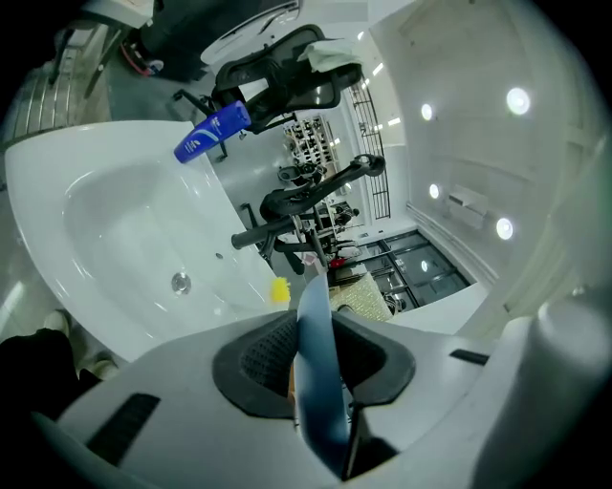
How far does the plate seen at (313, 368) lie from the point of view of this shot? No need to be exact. 8 cm
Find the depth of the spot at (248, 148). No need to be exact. 160 cm
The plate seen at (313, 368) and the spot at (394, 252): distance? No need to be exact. 602 cm
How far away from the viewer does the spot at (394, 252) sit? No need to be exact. 512 cm
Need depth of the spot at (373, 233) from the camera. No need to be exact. 588 cm
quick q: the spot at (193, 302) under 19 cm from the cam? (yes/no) no
